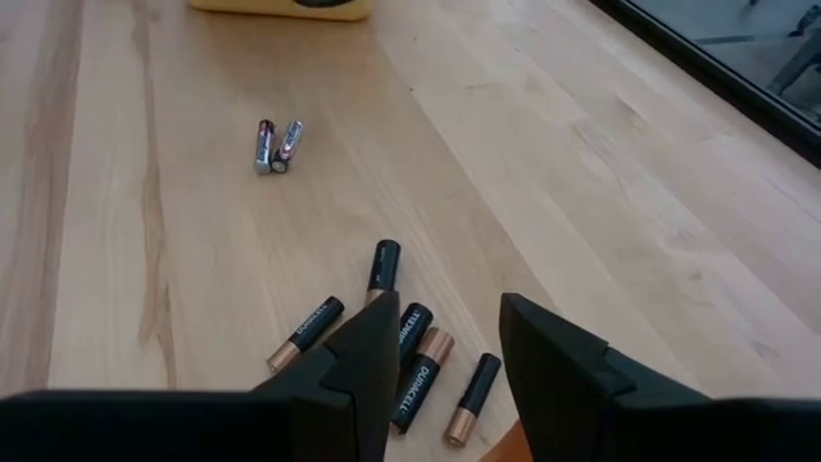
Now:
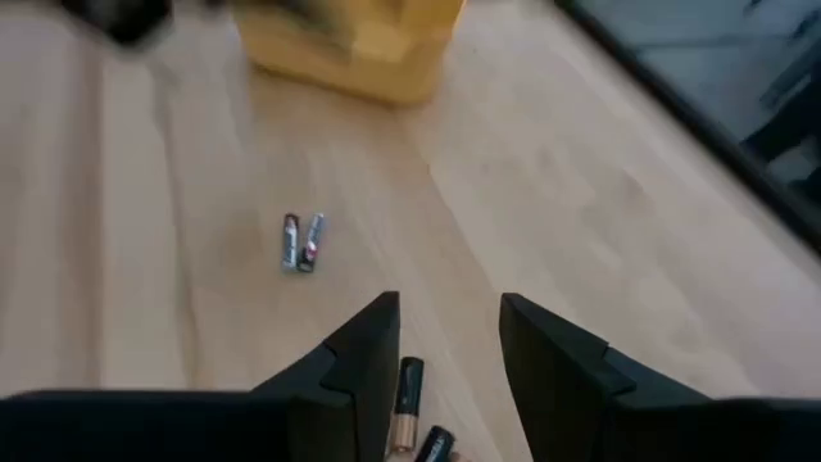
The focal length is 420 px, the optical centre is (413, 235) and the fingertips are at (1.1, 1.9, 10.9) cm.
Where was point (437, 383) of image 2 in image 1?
[416, 269]
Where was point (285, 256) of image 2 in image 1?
[258, 155]
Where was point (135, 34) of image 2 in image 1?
out of view
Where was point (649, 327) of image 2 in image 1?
[646, 230]
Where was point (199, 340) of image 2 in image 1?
[164, 228]
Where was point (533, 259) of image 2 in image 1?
[523, 171]
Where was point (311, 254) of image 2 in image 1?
[285, 153]
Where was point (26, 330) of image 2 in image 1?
out of view
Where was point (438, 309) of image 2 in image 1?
[417, 206]
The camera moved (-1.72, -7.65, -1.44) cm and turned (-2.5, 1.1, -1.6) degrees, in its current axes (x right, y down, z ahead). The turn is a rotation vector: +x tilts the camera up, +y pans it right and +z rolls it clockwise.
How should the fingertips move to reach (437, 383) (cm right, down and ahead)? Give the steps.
Match in image 1: (416, 269)
Lens distortion: small
Corrected for the turn = (416, 269) rotated by (2.5, -1.1, 1.6) degrees = (407, 251)
Shift in y = 251 - 383 = -132 px
Pixels from centre = 251 - 235 = 16 px
Depth = (focal length · move down - pixels from centre · move ahead) / shift = (420 · (-7.65) - 16 · (-1.44)) / (-132) = (-3213 - (-23.04)) / (-132) = -3189.96 / (-132) = 24.2 cm
Right of the camera = (x - centre x) · depth / focal length = (437 - 413) · 24.2 / 420 = 1.4 cm
Down from the camera = (y - centre y) · depth / focal length = (383 - 235) · 24.2 / 420 = 8.5 cm
From the fingertips = (right, down, depth) - fingertips = (1.4, 8.5, 24.2) - (1.1, 1.9, 10.9) = (0.3, 6.6, 13.3) cm
Between the fingers? no
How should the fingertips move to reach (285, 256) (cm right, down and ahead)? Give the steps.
Match in image 1: (258, 155)
Lens distortion: small
Corrected for the turn = (258, 155) rotated by (2.5, -1.1, 1.6) degrees = (250, 131)
Shift in y = 131 - 256 = -125 px
Pixels from centre = 131 - 235 = -104 px
Depth = (focal length · move down - pixels from centre · move ahead) / shift = (420 · (-7.65) - (-104) · (-1.44)) / (-125) = (-3213 - 149.76) / (-125) = -3362.76 / (-125) = 26.9 cm
Right of the camera = (x - centre x) · depth / focal length = (285 - 413) · 26.9 / 420 = -8.2 cm
Down from the camera = (y - centre y) · depth / focal length = (256 - 235) · 26.9 / 420 = 1.3 cm
From the fingertips = (right, down, depth) - fingertips = (-8.2, 1.3, 26.9) - (1.1, 1.9, 10.9) = (-9.3, -0.6, 16.0) cm
Between the fingers? no
